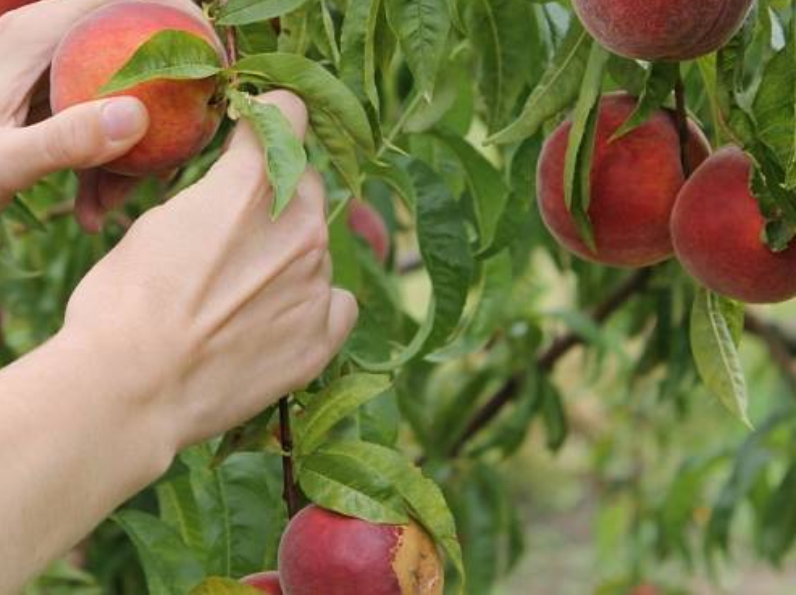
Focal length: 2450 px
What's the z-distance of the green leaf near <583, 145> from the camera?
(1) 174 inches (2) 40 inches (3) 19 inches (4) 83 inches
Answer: (2) 40 inches
